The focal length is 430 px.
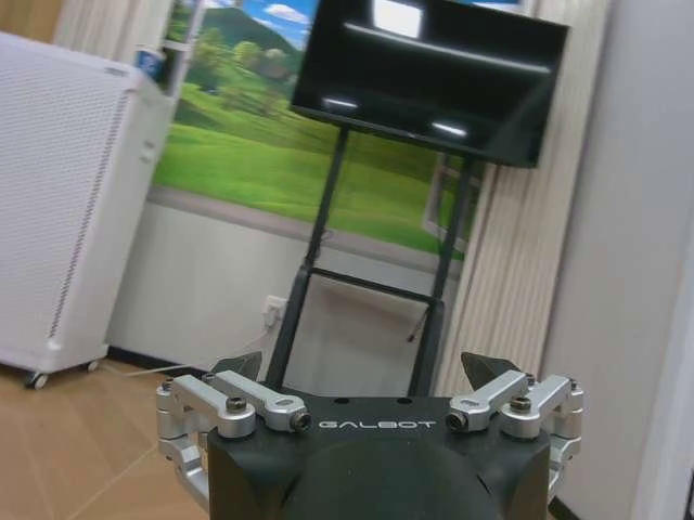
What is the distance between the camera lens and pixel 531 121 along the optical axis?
1.582 m

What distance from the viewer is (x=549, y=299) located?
1665mm

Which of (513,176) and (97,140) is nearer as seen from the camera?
(97,140)

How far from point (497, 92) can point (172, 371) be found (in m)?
1.664

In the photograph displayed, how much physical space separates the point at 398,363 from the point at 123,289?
47.56 inches

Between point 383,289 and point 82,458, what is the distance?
3.281ft

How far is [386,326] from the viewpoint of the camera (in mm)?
1792

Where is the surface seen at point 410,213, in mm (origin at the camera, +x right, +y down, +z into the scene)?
(293, -212, 1816)

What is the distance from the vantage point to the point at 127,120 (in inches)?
53.50

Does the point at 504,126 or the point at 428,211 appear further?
the point at 428,211

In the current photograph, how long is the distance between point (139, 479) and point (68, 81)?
1211 mm

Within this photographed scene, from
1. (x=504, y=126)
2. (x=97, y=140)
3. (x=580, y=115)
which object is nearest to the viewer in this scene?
(x=97, y=140)

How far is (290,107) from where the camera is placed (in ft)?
5.270

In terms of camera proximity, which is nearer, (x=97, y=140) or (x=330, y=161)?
(x=97, y=140)

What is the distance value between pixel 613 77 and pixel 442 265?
103.3 centimetres

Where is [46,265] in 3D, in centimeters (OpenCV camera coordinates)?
(-92.0, 0.8, 130.8)

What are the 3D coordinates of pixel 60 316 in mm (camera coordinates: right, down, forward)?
(-874, 166, 1306)

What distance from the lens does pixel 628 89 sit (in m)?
1.577

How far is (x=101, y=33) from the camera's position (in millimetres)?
1702

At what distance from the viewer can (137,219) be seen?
5.170 feet

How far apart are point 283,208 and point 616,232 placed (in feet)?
4.108

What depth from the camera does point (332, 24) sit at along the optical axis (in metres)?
1.614

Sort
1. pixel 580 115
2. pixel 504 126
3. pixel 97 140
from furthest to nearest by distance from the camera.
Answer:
pixel 580 115 → pixel 504 126 → pixel 97 140
